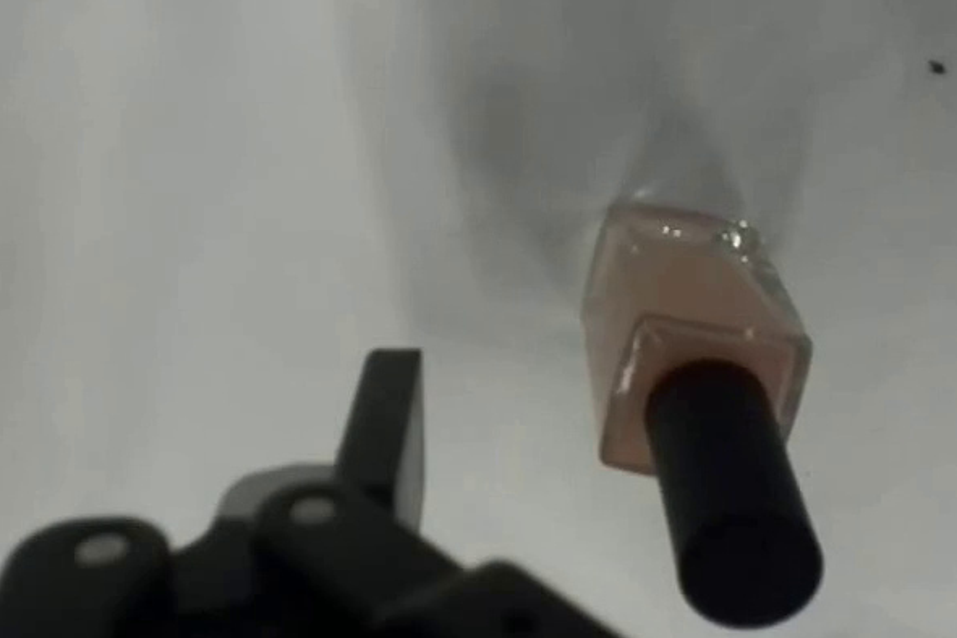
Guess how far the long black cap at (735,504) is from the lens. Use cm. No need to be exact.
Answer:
Its depth is about 14 centimetres.
